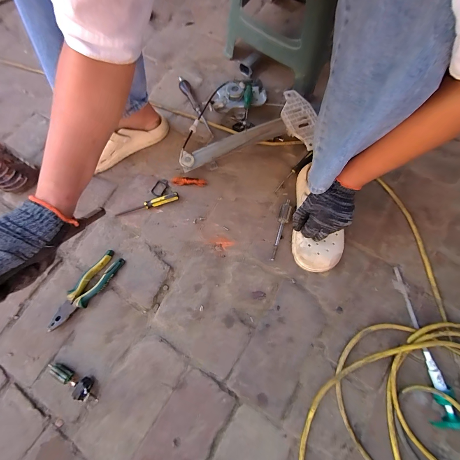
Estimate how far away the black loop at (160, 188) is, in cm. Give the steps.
Edges: (166, 180), (154, 196)
Real span parallel to the image plane ≈ 5.1 cm
Apparent span = √((166 - 154)² + (196 - 180)²) = 20 px
Focal length ≈ 240 px
Distance = focal length × real span / apparent span = 240 × 5.1 / 20 = 61.2 cm
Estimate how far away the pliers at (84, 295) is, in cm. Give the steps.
Edges: (114, 253), (47, 330)
Real span parallel to the image plane ≈ 22.1 cm
Apparent span = √((114 - 47)² + (330 - 253)²) = 102 px
Distance = focal length × real span / apparent span = 240 × 22.1 / 102 = 52.0 cm
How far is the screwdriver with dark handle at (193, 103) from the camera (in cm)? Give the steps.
Edges: (178, 80), (212, 133)
Real span parallel to the image plane ≈ 17.3 cm
Apparent span = √((212 - 178)² + (133 - 80)²) = 63 px
Distance = focal length × real span / apparent span = 240 × 17.3 / 63 = 65.9 cm
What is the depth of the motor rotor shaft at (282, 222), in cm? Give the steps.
Edges: (287, 199), (273, 260)
Real span parallel to the image plane ≈ 14.2 cm
Apparent span = √((287 - 273)² + (260 - 199)²) = 63 px
Distance = focal length × real span / apparent span = 240 × 14.2 / 63 = 54.1 cm
